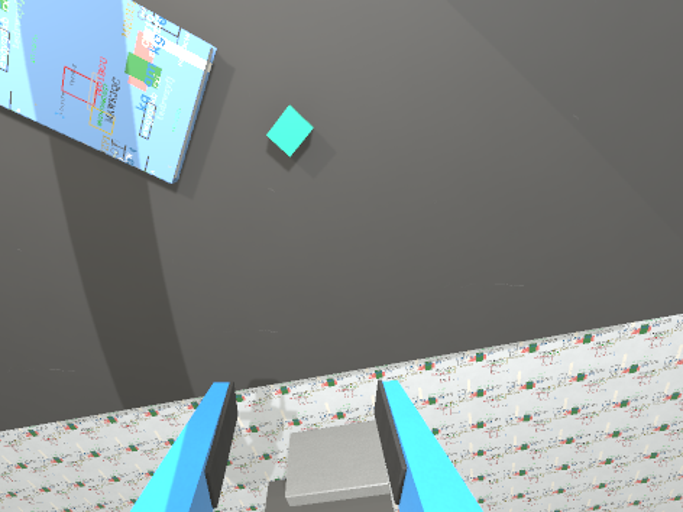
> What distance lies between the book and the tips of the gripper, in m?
about 0.319 m
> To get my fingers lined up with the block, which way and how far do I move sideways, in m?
left: 0.013 m
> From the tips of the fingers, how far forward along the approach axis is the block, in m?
about 0.236 m
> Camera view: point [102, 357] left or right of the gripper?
left
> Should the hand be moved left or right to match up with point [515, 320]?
right
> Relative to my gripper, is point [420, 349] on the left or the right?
right
